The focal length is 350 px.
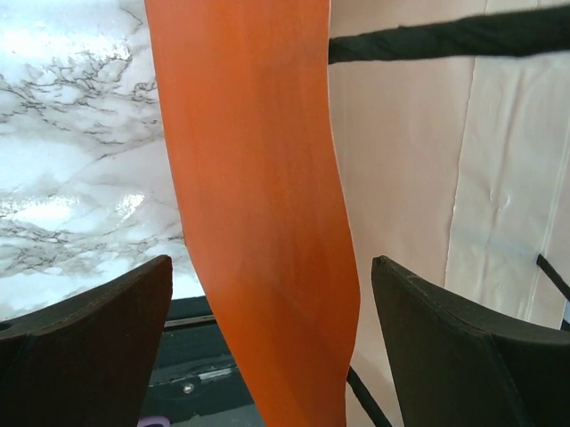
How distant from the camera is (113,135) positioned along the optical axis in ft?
0.946

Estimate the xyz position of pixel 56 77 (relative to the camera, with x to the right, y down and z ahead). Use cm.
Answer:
(-17.5, -10.6, 26.2)

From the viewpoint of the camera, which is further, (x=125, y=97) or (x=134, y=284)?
(x=125, y=97)

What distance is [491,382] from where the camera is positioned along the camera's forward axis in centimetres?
6.3

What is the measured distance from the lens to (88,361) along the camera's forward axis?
0.084 meters

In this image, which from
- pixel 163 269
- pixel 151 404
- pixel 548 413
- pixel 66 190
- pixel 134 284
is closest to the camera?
pixel 548 413

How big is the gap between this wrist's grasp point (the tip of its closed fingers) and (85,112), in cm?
22.5

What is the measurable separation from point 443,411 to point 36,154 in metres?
0.317

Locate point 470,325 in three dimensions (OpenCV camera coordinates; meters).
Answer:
(0.039, 0.023, 0.074)

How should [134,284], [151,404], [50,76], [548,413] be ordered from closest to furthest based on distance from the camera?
[548,413] < [134,284] < [50,76] < [151,404]

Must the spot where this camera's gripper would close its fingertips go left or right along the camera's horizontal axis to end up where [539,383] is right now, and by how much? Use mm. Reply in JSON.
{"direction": "right", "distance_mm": 46}

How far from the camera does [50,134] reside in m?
0.271

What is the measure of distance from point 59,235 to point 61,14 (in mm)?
172

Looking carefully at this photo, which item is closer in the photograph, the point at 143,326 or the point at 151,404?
the point at 143,326

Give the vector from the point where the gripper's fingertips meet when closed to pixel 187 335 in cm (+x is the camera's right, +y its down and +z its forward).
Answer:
(-10.1, 10.9, 22.5)

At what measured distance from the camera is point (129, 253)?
32.4cm

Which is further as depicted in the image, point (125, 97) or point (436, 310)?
point (125, 97)

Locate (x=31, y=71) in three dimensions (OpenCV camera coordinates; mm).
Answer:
(-189, -108, 255)

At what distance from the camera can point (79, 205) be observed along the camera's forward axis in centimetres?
29.5

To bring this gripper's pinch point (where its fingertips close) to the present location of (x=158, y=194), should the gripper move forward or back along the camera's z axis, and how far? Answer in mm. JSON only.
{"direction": "forward", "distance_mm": 167}

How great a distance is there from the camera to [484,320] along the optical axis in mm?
77

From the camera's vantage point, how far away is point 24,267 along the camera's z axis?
0.963 ft

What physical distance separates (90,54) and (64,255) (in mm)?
169

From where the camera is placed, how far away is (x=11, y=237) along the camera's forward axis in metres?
0.283

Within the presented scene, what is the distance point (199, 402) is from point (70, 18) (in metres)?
0.395

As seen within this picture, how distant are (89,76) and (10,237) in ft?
0.479

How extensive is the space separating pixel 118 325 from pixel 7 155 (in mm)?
248
